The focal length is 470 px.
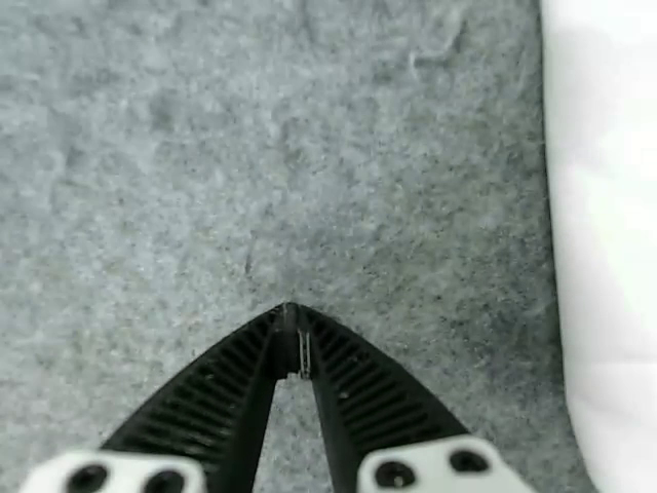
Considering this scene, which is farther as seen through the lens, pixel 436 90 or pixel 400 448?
pixel 436 90

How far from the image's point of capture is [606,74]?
0.103 m

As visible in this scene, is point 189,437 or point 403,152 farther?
point 403,152

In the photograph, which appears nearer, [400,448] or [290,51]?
[400,448]

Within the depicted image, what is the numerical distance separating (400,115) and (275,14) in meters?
0.037

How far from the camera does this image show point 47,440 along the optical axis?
0.424 feet

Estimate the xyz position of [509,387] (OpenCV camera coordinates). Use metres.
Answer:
(0.053, 0.040, 0.128)

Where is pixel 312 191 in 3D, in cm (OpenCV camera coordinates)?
(-0.1, -1.2, 11.5)

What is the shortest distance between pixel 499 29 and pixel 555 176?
3.6 centimetres

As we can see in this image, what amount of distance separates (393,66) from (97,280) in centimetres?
9.0

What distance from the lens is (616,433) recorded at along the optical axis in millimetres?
119

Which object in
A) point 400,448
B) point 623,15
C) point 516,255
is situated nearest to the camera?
point 400,448

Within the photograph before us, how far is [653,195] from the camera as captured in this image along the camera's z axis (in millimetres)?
108

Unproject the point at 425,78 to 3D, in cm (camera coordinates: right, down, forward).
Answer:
(2.5, -3.8, 10.9)

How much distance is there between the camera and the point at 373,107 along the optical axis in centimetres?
11.1

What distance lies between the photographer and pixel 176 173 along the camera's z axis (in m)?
0.113

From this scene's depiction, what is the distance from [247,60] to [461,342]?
0.089 m

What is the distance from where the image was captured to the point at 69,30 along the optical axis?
0.347 ft

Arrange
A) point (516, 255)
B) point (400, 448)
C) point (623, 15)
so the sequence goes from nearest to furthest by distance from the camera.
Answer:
point (400, 448), point (623, 15), point (516, 255)

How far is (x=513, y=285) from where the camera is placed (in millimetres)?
121

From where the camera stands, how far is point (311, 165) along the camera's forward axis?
11.3 centimetres

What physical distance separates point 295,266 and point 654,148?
3.43 inches

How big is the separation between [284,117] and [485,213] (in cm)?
5.5
